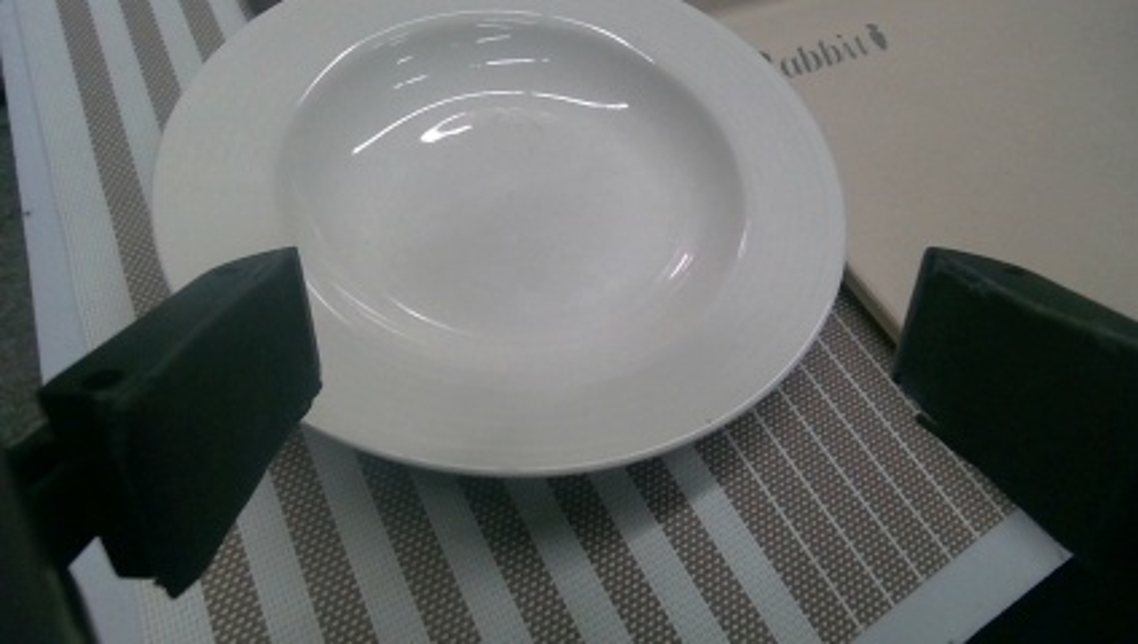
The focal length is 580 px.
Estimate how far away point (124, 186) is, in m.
0.201
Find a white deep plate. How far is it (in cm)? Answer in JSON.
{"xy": [535, 167], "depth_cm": 21.9}
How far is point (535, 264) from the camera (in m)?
0.199
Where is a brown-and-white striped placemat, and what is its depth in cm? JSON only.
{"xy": [779, 535], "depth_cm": 16.7}
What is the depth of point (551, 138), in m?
0.227
